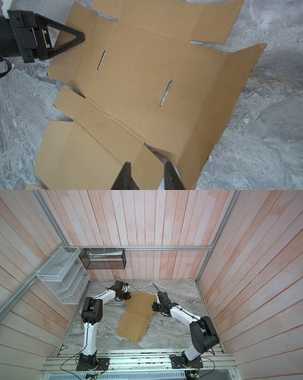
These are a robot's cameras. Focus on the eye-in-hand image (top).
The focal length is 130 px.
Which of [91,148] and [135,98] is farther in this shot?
[91,148]

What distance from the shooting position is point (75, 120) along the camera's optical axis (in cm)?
26.2

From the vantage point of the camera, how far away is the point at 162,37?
209mm

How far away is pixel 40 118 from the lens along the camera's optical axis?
0.31 m

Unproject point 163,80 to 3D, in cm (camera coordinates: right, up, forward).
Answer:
(1.8, 2.0, 19.9)

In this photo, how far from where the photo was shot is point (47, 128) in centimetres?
29.2

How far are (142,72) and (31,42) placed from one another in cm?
16.9

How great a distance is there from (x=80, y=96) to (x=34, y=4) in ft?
1.24

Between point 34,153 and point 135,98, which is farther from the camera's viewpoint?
point 34,153

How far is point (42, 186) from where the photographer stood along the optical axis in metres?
0.28

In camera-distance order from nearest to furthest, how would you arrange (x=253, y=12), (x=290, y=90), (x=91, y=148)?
(x=290, y=90)
(x=253, y=12)
(x=91, y=148)

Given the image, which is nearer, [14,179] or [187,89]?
[187,89]

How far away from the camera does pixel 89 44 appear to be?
27.3 cm

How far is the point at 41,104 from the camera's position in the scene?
0.32m

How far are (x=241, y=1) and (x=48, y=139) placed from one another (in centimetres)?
41.8

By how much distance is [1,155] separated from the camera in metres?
0.37

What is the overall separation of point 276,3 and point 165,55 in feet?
0.46

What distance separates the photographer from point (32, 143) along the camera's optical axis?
31.3cm

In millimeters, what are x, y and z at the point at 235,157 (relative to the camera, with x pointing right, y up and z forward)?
(96, -66, 155)

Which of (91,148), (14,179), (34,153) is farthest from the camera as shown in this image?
(14,179)

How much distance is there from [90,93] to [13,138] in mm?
303

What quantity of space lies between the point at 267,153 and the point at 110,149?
0.688ft

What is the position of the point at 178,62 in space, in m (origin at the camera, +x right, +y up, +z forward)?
(0.039, 0.044, 0.194)
